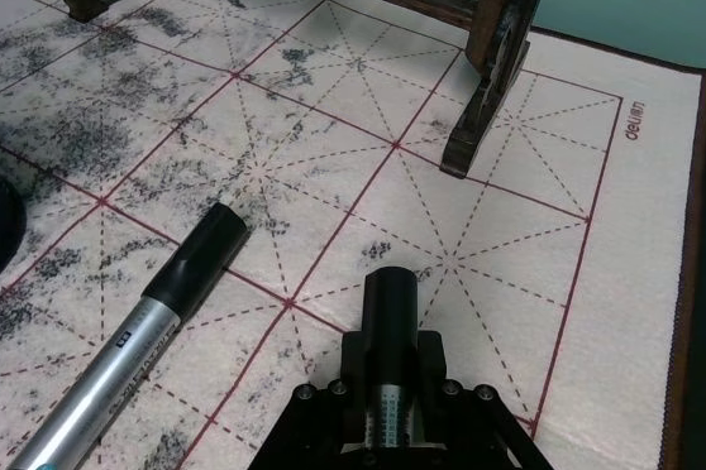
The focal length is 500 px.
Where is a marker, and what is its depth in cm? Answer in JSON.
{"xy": [48, 460], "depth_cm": 14.6}
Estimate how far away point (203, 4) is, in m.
0.33
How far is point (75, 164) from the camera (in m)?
0.23
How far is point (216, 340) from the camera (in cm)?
18.5
